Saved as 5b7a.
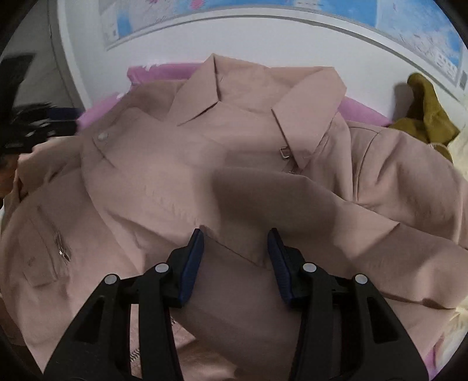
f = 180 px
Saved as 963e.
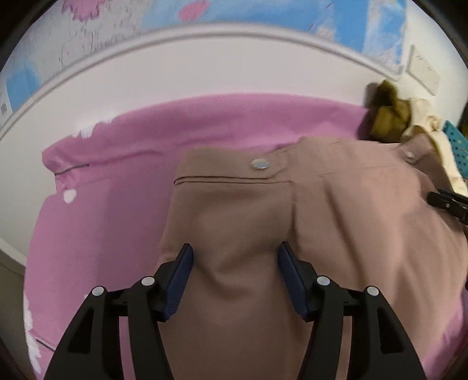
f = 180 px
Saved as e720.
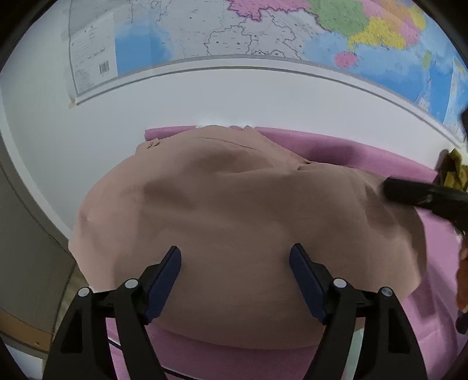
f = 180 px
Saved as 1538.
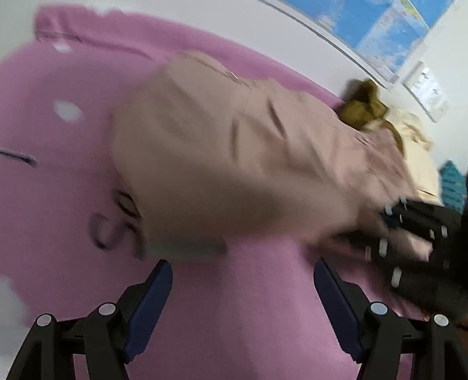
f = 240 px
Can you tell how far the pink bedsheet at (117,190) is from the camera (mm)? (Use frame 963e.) The z-distance from the camera to the pink bedsheet at (117,190) is 181 mm.
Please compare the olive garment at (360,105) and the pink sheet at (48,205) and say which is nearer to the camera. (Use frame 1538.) Looking at the olive garment at (360,105) and the pink sheet at (48,205), the camera sits closer to the pink sheet.
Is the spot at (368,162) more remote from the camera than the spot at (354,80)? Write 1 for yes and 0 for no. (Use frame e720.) 1
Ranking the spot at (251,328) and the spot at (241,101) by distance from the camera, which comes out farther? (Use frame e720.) Measured from the camera, the farther of the spot at (251,328) and the spot at (241,101) is the spot at (241,101).
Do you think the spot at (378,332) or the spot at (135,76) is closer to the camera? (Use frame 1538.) Of the spot at (135,76) and the spot at (378,332), the one nearer the lens is the spot at (378,332).
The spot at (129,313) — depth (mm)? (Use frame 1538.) Relative to the camera, the spot at (129,313) sits at a depth of 69 mm.
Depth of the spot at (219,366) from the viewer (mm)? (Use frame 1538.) Relative to the camera, the spot at (219,366) sits at a depth of 106 mm.
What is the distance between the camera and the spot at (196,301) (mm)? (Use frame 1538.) In camera coordinates, the spot at (196,301) has a depth of 126 mm.
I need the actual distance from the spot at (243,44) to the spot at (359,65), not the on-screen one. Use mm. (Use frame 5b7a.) The straight-line distance between the spot at (243,44) and the spot at (359,65) is 173 mm.
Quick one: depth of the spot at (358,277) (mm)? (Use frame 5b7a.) The z-distance from the camera to the spot at (358,277) is 61 mm.
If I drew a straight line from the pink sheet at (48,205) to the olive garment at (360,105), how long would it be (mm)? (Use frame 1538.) As the crow flies, the pink sheet at (48,205) to the olive garment at (360,105) is 518 mm.
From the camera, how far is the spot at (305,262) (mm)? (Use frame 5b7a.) The spot at (305,262) is at a depth of 78 mm.
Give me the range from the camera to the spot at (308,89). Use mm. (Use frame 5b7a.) The spot at (308,89) appears at a camera distance of 152 mm.
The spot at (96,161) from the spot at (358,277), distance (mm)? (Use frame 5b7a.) The vector from the spot at (96,161) to the spot at (358,277) has a length of 228 mm.
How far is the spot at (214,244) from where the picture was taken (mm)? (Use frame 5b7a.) The range from the camera to the spot at (214,244) is 116 mm.
